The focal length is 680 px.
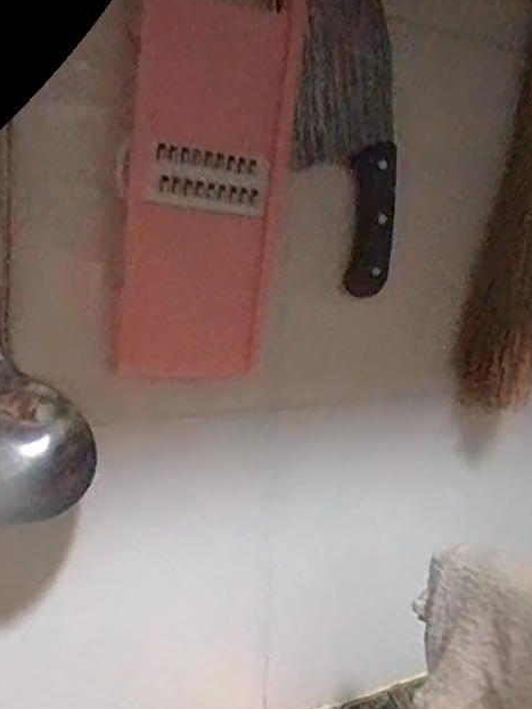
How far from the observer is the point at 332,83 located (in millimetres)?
467

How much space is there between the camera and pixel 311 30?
45.3 centimetres

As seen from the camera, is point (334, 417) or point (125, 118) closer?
point (125, 118)

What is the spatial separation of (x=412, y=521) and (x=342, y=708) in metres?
0.200

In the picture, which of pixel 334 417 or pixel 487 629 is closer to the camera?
pixel 487 629

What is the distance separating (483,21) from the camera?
1.323 feet

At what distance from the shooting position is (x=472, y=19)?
43.2 centimetres

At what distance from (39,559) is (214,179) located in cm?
27.1

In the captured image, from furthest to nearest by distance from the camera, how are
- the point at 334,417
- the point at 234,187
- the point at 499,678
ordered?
the point at 334,417
the point at 234,187
the point at 499,678

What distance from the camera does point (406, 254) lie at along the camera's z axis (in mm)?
593

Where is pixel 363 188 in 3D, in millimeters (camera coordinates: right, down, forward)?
(71, -120, 489)

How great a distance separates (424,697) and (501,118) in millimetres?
362

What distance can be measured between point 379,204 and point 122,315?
0.199 meters

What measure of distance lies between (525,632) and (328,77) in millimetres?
371

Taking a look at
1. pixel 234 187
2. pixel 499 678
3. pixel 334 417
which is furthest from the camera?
pixel 334 417

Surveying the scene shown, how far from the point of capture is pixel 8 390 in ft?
1.303

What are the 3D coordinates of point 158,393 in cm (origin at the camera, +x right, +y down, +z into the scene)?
(-7.4, 2.7, 47.5)

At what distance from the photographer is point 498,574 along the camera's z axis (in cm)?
38.5

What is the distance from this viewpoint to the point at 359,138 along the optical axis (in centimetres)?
47.6

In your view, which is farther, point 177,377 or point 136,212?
point 177,377

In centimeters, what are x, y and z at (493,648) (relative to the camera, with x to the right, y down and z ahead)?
(13.1, 16.9, 38.5)

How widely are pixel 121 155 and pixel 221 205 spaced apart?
69mm

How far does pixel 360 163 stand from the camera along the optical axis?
48.0 cm
